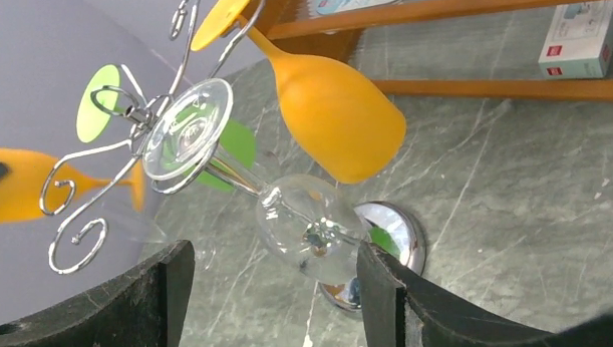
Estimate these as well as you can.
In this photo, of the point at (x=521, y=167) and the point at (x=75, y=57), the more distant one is the point at (x=75, y=57).
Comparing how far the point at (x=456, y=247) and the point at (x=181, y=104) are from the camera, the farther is the point at (x=456, y=247).
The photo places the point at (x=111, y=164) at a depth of 0.923 metres.
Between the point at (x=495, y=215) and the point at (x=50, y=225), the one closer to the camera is the point at (x=495, y=215).
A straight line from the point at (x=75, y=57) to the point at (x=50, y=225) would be 0.352 metres long.
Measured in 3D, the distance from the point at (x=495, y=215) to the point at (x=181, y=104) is 0.353 metres.
